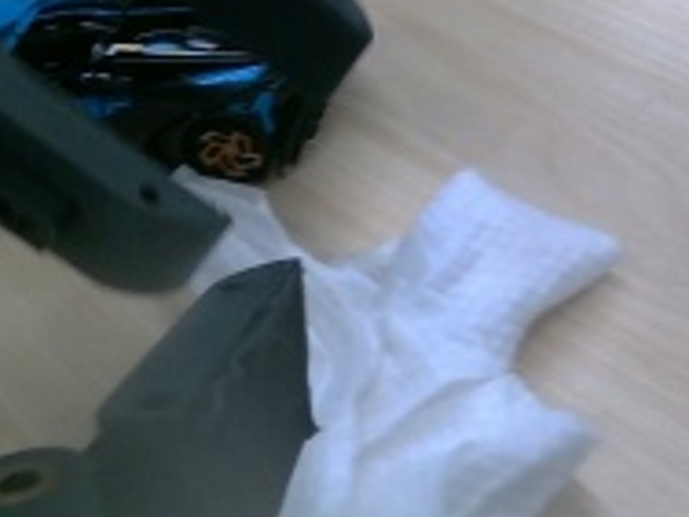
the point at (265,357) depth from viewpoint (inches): 3
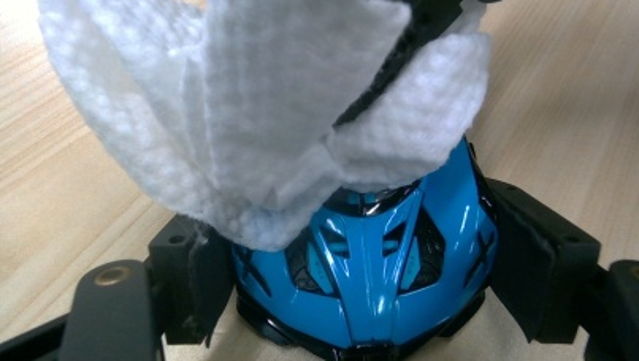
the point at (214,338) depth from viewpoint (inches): 4
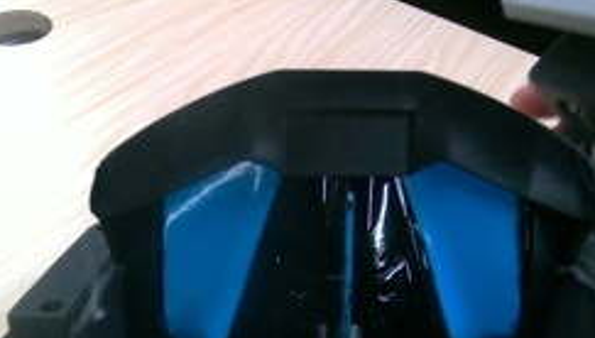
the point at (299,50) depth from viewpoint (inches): 16
